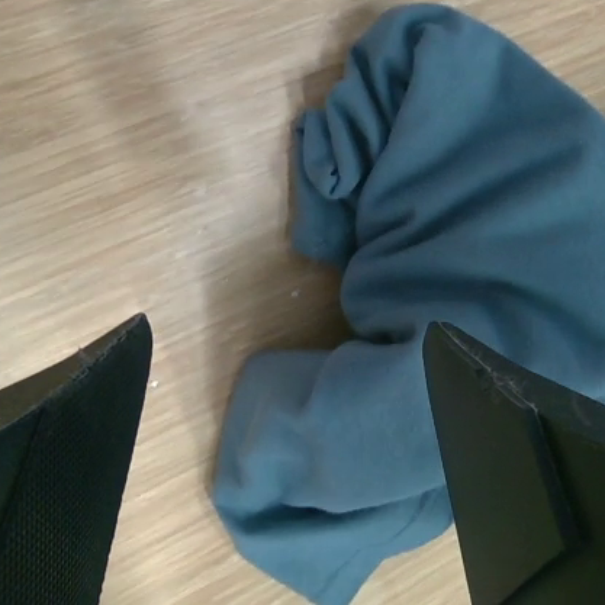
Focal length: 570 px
**Question:** How far past the fingertips, in the pointing direction, is the blue-grey cloth near [479, 202]?
[A] 3.9 cm
[B] 15.9 cm
[C] 7.9 cm
[D] 32.1 cm
**Answer:** [C] 7.9 cm

**Question:** How far do the fingertips need to slide left or right to match up with the blue-grey cloth near [479, 202]?
[A] right: 7.3 cm
[B] left: 7.3 cm
**Answer:** [A] right: 7.3 cm

